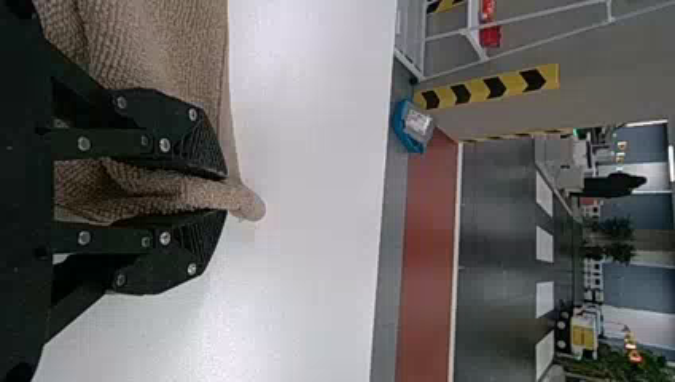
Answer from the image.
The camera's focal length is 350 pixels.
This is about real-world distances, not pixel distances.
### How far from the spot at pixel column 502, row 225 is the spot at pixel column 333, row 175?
around 4.14 meters

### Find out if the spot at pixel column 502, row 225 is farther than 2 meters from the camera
yes

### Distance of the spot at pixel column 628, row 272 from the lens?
around 12.02 meters

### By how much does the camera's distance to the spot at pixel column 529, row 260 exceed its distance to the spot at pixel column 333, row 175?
around 4.85 meters

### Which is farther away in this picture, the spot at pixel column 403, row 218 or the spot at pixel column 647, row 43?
the spot at pixel column 403, row 218

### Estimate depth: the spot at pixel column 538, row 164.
around 5.99 meters

